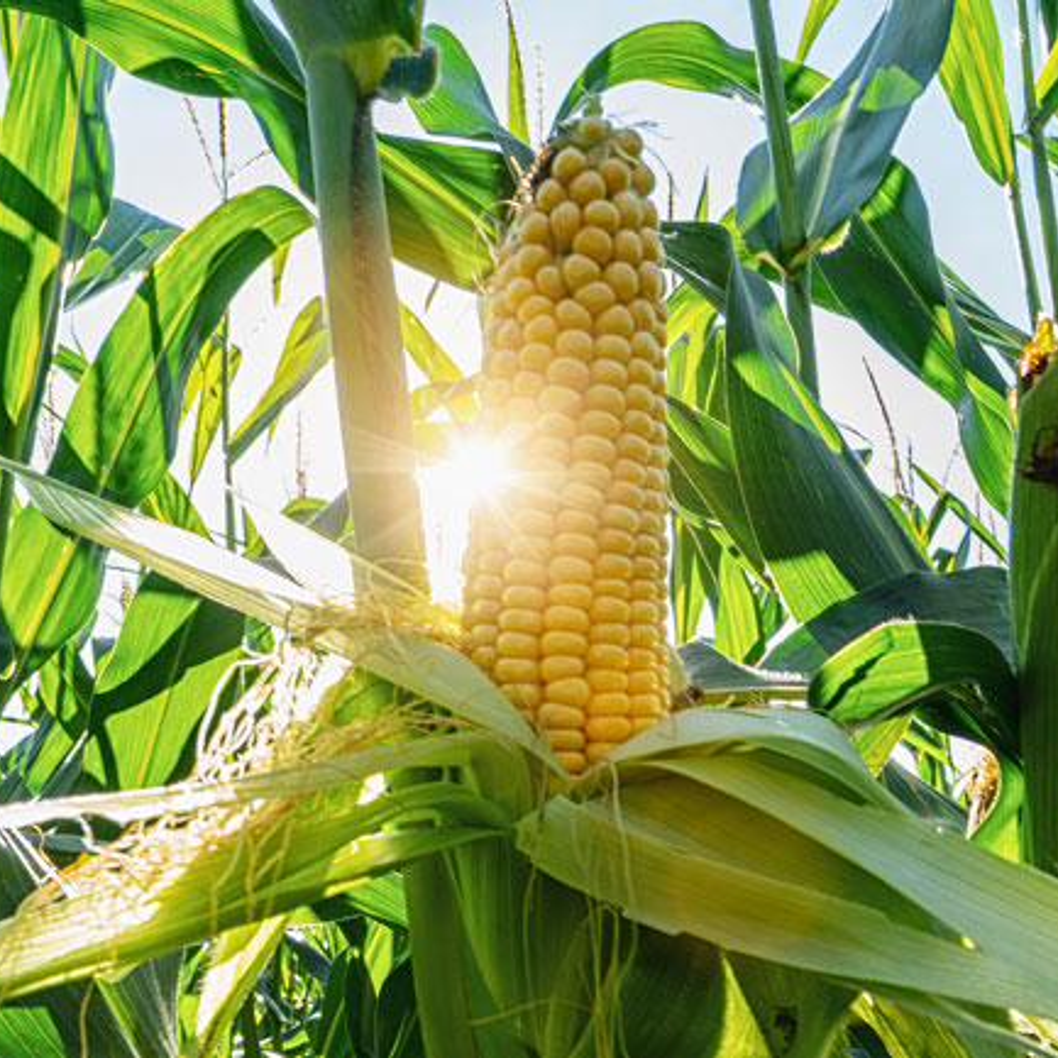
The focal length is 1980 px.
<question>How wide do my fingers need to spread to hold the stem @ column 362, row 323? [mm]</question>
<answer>18 millimetres.</answer>
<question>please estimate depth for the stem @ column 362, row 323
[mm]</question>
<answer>521 millimetres.</answer>
